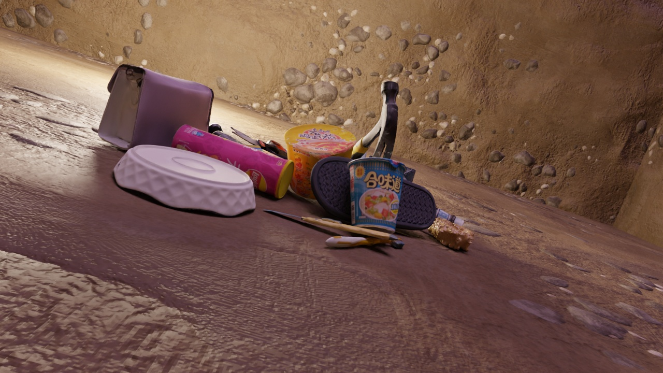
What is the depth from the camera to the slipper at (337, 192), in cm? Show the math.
Edges: (310, 174), (434, 220)
Actual size across the view ≈ 24.4 cm
Apparent size = √((434 − 310)² + (220 − 174)²) = 132 px
Focal length ≈ 480 px
Depth = focal length × actual size ÷ apparent size = 480 × 24.4 ÷ 132 = 88.7 cm
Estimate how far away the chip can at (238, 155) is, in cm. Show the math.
Edges: (173, 136), (290, 181)
Actual size across the view ≈ 22.4 cm
Apparent size = √((290 − 173)² + (181 − 136)²) = 125 px
Depth = focal length × actual size ÷ apparent size = 480 × 22.4 ÷ 125 = 86.0 cm
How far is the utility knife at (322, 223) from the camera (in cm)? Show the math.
Edges: (264, 211), (398, 238)
Actual size across the view ≈ 20.8 cm
Apparent size = √((398 − 264)² + (238 − 211)²) = 137 px
Depth = focal length × actual size ÷ apparent size = 480 × 20.8 ÷ 137 = 72.9 cm
